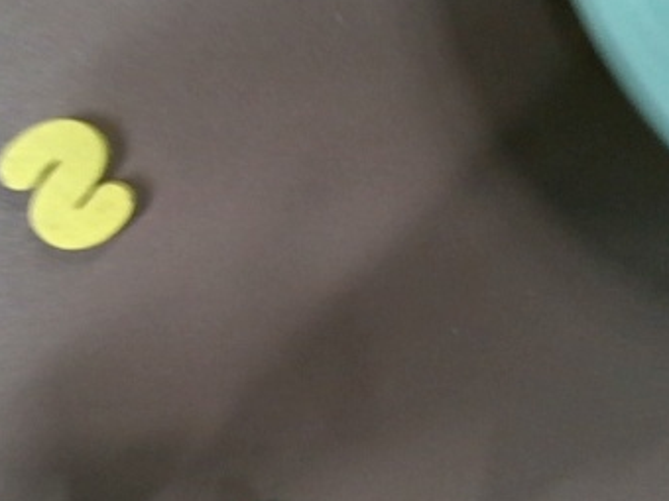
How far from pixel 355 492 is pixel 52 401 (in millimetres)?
69

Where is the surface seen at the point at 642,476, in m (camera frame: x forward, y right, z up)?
(0.178, 0.071, -0.052)

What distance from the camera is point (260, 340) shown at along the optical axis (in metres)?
0.160

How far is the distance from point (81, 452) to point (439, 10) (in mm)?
118

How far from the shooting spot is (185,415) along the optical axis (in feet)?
0.528

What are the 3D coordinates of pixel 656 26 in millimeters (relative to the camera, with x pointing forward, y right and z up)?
(146, 59, 41)

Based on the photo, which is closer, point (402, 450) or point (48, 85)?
point (48, 85)

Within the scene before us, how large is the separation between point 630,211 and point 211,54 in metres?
0.092

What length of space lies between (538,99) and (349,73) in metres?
0.039

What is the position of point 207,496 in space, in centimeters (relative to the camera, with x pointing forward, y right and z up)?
(16.5, -2.8, -5.4)

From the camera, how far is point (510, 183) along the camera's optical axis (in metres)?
0.160

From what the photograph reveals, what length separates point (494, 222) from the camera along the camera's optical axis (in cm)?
16.1

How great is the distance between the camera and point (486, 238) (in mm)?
162

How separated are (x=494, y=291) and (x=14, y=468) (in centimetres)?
11.0

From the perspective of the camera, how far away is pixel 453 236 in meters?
0.161

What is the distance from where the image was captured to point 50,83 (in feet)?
0.475

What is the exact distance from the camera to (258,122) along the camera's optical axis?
151 millimetres

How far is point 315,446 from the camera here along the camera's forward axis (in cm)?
16.6

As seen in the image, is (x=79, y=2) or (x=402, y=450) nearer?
(x=79, y=2)

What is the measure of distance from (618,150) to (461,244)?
0.037 metres

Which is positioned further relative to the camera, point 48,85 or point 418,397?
point 418,397
